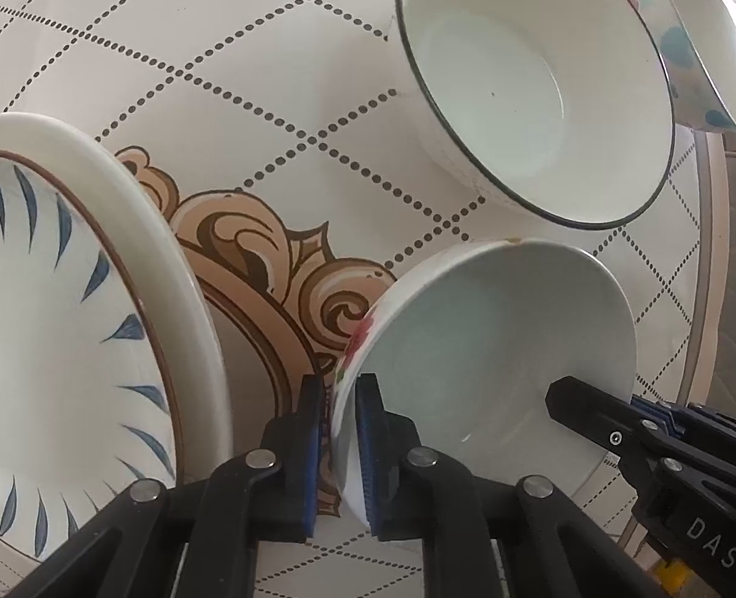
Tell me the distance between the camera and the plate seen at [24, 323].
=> That's 101mm.
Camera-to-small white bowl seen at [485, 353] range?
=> The camera is 150mm from the small white bowl seen at [485, 353].
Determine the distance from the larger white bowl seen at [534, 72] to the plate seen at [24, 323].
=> About 248mm, straight-line.
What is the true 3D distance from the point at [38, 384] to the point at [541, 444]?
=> Somewhere around 214mm.
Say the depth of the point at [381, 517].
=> That's 68mm.
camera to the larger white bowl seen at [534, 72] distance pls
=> About 142mm from the camera.
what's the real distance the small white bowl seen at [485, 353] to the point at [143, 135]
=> It's about 164mm.
